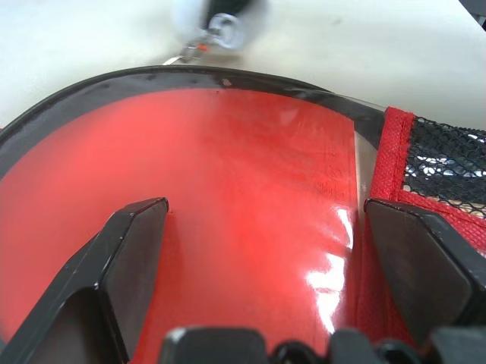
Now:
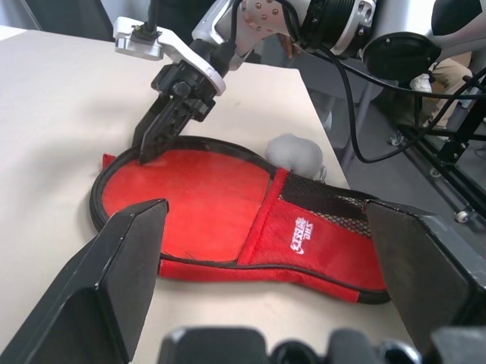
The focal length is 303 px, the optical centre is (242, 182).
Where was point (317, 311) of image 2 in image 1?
out of view
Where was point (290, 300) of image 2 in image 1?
out of view
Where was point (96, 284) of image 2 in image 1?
on the gripper
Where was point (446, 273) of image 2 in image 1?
on the gripper
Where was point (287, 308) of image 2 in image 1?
out of view
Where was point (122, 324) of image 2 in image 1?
on the gripper
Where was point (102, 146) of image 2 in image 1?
hidden
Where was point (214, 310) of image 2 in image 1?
out of view
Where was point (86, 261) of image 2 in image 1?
on the gripper
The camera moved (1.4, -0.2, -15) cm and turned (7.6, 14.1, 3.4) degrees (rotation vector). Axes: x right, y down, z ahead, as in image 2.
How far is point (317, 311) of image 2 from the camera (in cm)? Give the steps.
In image 1: out of view, so can't triangulate
Estimated depth ≈ 22.3 cm
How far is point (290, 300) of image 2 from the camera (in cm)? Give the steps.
In image 1: out of view, so can't triangulate
Estimated depth ≈ 22.7 cm
